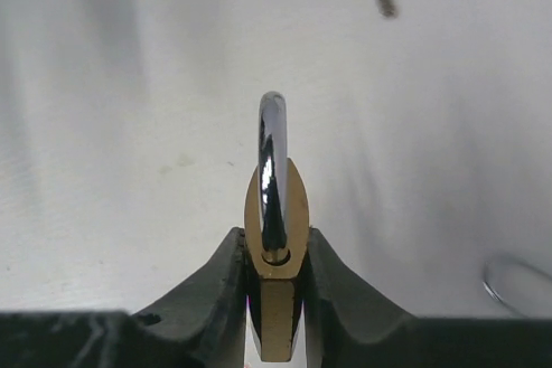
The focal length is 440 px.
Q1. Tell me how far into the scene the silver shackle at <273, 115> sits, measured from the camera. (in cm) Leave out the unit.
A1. 9.9

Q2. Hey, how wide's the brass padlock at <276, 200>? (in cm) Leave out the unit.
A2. 1.7

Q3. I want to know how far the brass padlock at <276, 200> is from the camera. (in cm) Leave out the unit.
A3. 9.9

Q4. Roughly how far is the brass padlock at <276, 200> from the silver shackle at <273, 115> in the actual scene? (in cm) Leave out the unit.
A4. 1.9

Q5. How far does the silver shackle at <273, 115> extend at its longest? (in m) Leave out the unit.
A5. 0.039

